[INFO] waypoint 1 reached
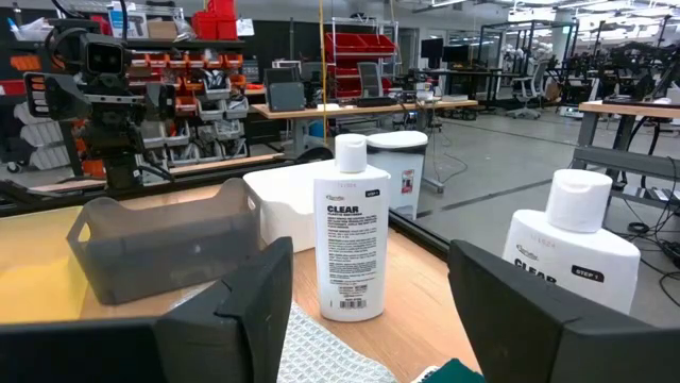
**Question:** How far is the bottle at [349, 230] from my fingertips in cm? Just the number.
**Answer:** 19.3

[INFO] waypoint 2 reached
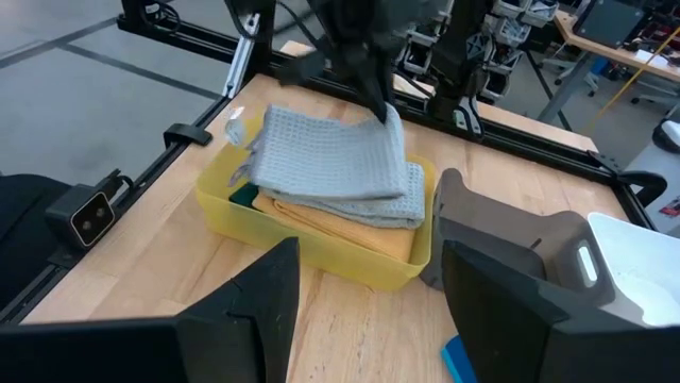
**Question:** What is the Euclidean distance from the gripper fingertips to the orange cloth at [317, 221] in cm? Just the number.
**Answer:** 27.2

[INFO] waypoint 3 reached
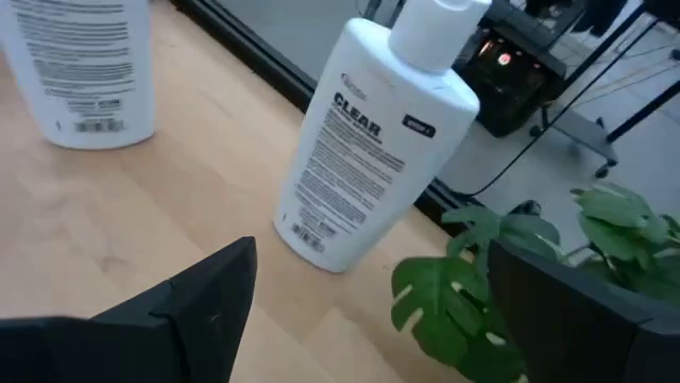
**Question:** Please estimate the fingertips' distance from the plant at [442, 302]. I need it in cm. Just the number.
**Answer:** 7.4

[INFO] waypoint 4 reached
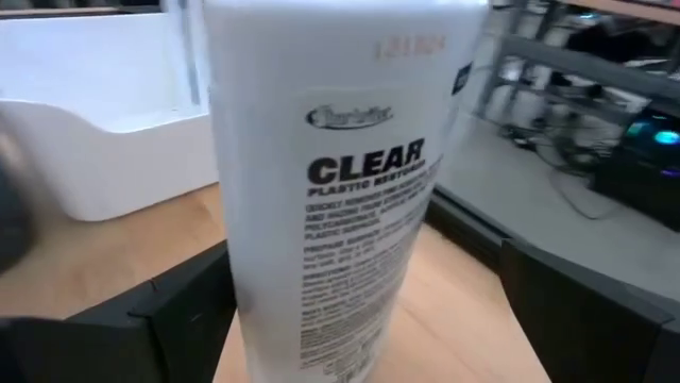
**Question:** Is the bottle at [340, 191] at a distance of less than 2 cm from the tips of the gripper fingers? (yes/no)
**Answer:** No

